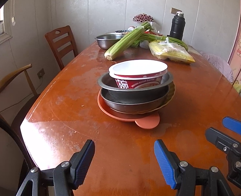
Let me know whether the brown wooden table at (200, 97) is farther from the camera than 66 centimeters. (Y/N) N.
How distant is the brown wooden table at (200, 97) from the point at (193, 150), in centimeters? It comes to 19.1 centimeters.
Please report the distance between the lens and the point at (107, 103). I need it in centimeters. 19.6 centimeters, roughly.
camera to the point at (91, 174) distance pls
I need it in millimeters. That's 140 millimeters.
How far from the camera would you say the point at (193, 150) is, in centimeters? Its depth is about 16.6 centimeters.
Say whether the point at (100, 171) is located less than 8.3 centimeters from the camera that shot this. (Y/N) N.
